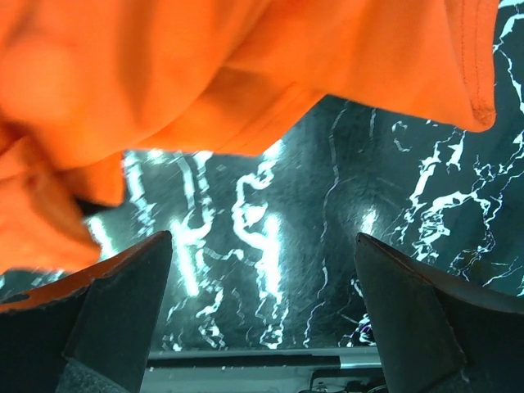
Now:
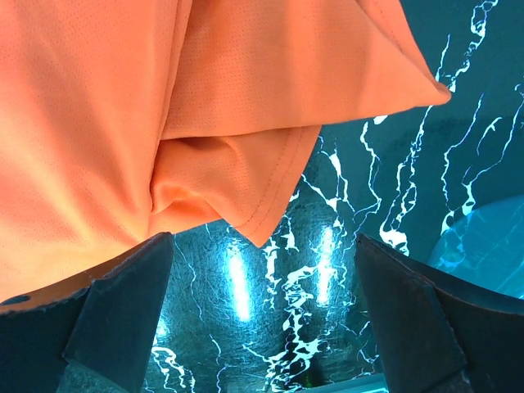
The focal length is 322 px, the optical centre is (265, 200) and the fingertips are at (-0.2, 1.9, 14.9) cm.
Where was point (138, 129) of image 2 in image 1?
out of view
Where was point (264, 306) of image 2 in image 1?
[393, 236]
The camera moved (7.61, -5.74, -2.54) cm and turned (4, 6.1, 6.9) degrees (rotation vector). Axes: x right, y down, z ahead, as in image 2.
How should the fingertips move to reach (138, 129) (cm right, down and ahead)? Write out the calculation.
Same point in image 1: out of view, so can't triangulate
Depth: about 14.2 cm
Right of the camera = (x - centre x) * depth / focal length = (138 - 265) * 14.2 / 322 = -5.6 cm
Down from the camera = (y - centre y) * depth / focal length = (129 - 200) * 14.2 / 322 = -3.1 cm
Offset = (right, down, depth) - fingertips = (-5.6, -3.1, 14.2) - (-0.2, 1.9, 14.9) = (-5.4, -5.0, -0.7) cm
Between the fingers? no
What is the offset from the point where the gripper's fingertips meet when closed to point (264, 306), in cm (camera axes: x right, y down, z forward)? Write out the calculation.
Same point in image 1: (393, 236)
Lens distortion: small
With the camera's turn undone = (393, 236) rotated by (-4, -6.1, -6.9) degrees = (360, 244)
Disparity in x = 360 - 264 = 96 px
Pixels from centre = 360 - 265 = 95 px
Depth = (focal length * move right - pixels from centre * move ahead) / disparity = (322 * 7.61 - 95 * (-2.54)) / 96 = (2450.42 - (-241.3)) / 96 = 2691.72 / 96 = 28.0 cm
Right of the camera = (x - centre x) * depth / focal length = (264 - 265) * 28.0 / 322 = -0.1 cm
Down from the camera = (y - centre y) * depth / focal length = (306 - 200) * 28.0 / 322 = 9.2 cm
Offset = (right, down, depth) - fingertips = (-0.1, 9.2, 28.0) - (-0.2, 1.9, 14.9) = (0.1, 7.3, 13.1) cm
Between the fingers? no
